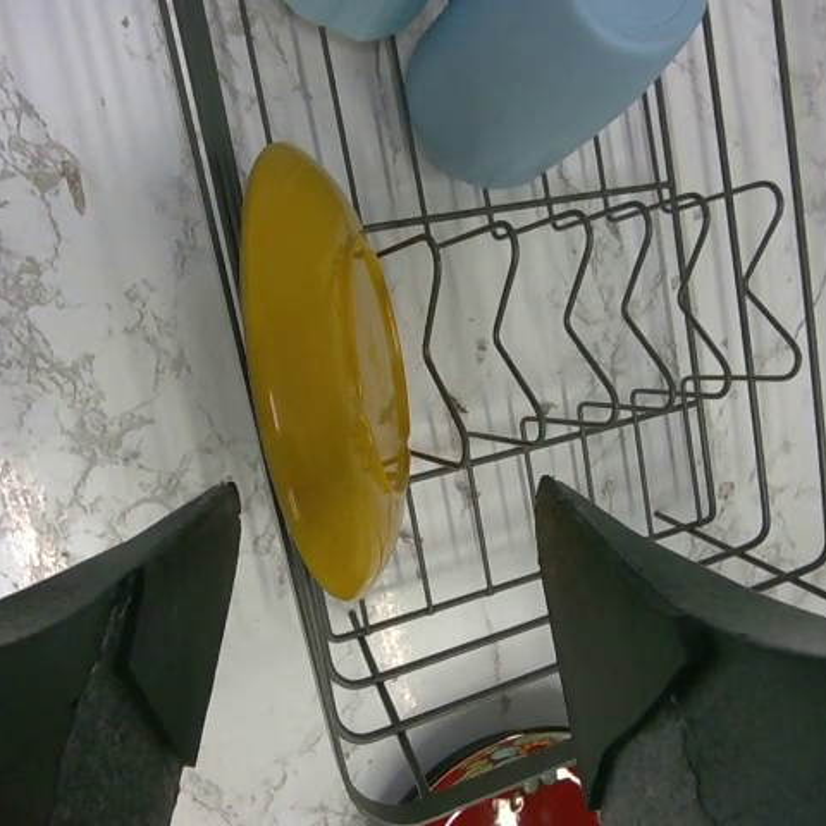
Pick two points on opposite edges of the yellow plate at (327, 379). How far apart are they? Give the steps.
Real span ≈ 13.1 cm
Edges: (287, 144), (365, 590)
Apparent span = √((365 - 287)² + (590 - 144)²) = 453 px
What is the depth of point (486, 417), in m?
0.328
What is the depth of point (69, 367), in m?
0.268
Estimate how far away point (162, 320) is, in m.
0.278
